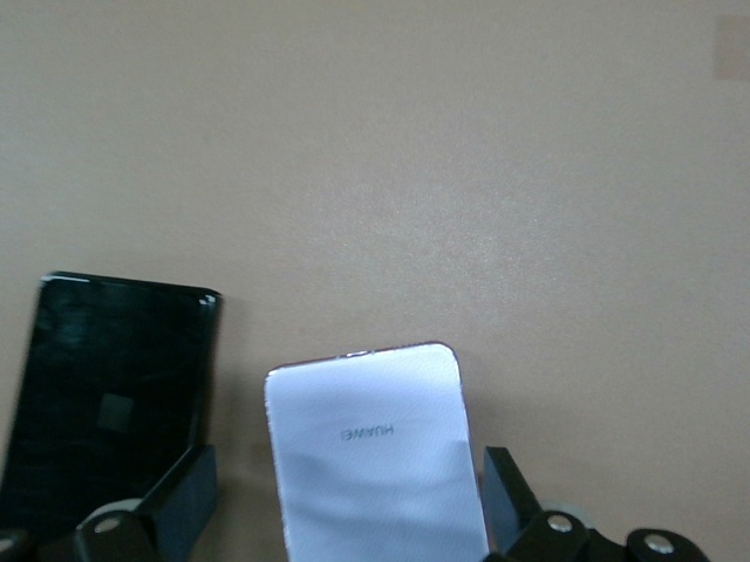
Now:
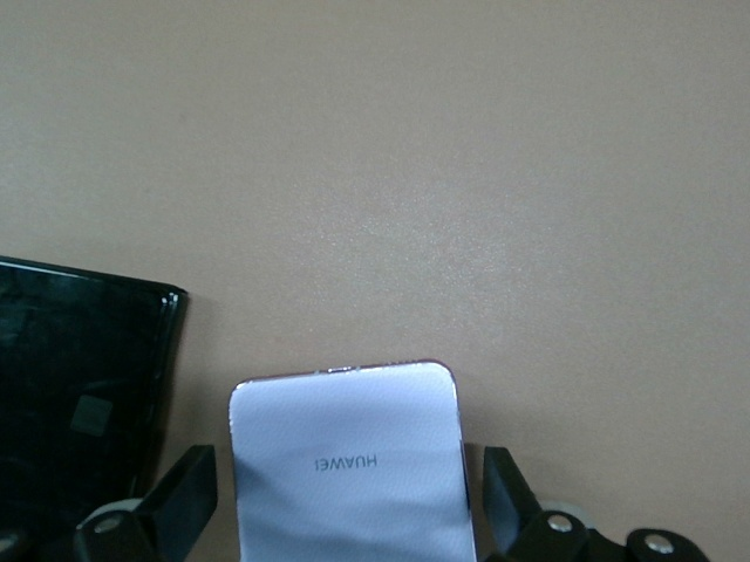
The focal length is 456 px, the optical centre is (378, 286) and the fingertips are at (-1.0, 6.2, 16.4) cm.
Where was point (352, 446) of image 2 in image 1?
[371, 418]
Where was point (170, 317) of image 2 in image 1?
[208, 317]
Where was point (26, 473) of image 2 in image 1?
[100, 453]
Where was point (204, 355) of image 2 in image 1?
[239, 348]
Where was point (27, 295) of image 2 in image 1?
[87, 304]
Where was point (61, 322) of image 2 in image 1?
[117, 326]
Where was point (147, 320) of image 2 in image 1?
[189, 320]
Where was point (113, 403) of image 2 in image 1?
[165, 392]
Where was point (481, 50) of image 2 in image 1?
[468, 62]
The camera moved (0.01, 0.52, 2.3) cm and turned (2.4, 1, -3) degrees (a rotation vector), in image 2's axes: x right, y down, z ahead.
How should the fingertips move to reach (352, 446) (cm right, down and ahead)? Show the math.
In image 1: (371, 418)
Lens distortion: small
Corrected for the turn = (371, 418) rotated by (-2.4, -1, 3) degrees = (355, 438)
Shift in y = 438 - 446 = -8 px, too small to triangulate
Estimated depth ≈ 14.2 cm
Right of the camera = (x - centre x) · depth / focal length = (352 - 378) · 14.2 / 456 = -0.8 cm
Down from the camera = (y - centre y) · depth / focal length = (446 - 286) · 14.2 / 456 = 5.0 cm
From the fingertips = (right, down, depth) - fingertips = (-0.8, 5.0, 14.2) - (-1.0, 6.2, 16.4) = (0.2, -1.2, -2.2) cm
Between the fingers? maybe
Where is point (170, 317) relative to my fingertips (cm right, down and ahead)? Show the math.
In image 1: (208, 317)
Lens distortion: small
Corrected for the turn = (208, 317) rotated by (-2.4, -1, 3) degrees = (196, 327)
Shift in x = 196 - 170 = 26 px
Pixels from centre = 196 - 378 = -182 px
Depth = (focal length · move right - pixels from centre · move ahead) / shift = (456 · 0.01 - (-182) · 2.3) / 26 = (4.56 - (-418.6)) / 26 = 423.16 / 26 = 16.3 cm
Right of the camera = (x - centre x) · depth / focal length = (170 - 378) · 16.3 / 456 = -7.4 cm
Down from the camera = (y - centre y) · depth / focal length = (317 - 286) · 16.3 / 456 = 1.1 cm
From the fingertips = (right, down, depth) - fingertips = (-7.4, 1.1, 16.3) - (-1.0, 6.2, 16.4) = (-6.4, -5.1, -0.1) cm
Between the fingers? no
